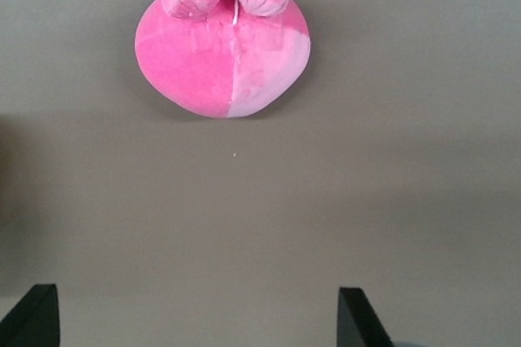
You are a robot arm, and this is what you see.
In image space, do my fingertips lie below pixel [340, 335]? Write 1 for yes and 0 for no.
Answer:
0
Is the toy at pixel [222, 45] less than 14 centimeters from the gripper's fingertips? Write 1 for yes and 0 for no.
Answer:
0
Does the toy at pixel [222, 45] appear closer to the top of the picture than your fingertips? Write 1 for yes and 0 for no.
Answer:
1
